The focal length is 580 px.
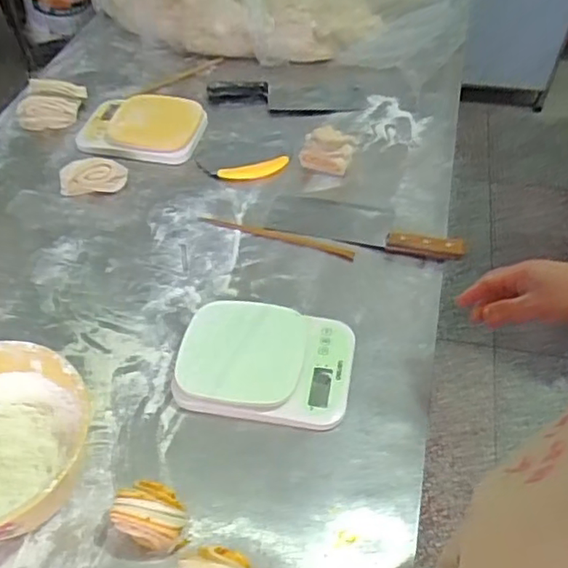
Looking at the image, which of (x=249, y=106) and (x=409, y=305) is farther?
(x=249, y=106)

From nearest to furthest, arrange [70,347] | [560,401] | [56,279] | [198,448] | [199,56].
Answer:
[198,448]
[70,347]
[56,279]
[199,56]
[560,401]

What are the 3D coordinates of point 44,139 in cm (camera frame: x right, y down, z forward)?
(-40.7, -24.0, 100.6)

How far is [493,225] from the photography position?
2.084 m

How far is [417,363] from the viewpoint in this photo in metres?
0.678

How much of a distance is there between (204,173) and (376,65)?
416mm

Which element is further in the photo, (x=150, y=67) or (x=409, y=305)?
(x=150, y=67)

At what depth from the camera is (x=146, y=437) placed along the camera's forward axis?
0.605m

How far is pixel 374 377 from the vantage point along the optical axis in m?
0.662

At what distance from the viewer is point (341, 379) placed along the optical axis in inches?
25.07

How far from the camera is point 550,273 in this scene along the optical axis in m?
0.554

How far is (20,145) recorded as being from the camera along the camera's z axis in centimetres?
100.9

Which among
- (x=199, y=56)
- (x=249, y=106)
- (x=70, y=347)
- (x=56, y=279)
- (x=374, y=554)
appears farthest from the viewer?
(x=199, y=56)

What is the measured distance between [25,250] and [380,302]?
494mm

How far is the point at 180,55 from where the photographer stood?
47.68 inches

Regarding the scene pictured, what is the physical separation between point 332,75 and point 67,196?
1.799 ft

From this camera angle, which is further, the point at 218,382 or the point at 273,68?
the point at 273,68

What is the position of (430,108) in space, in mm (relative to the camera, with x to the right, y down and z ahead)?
(257, -301, 1080)

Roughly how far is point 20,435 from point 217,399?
0.213 m

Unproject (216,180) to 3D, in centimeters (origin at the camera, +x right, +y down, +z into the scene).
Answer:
(-10.5, -15.5, 91.8)

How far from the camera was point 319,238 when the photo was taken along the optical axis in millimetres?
823

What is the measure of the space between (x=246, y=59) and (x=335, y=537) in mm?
956

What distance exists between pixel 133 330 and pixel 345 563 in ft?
1.228
